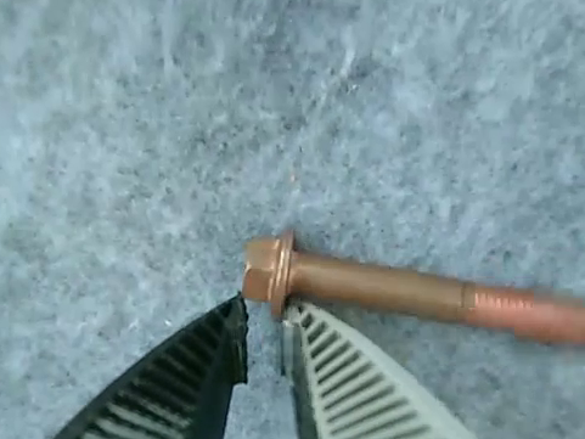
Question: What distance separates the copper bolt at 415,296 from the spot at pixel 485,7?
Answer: 0.059 meters.

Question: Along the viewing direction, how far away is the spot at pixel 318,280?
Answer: 0.115 meters.

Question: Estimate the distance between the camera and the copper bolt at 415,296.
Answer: 0.117 meters.

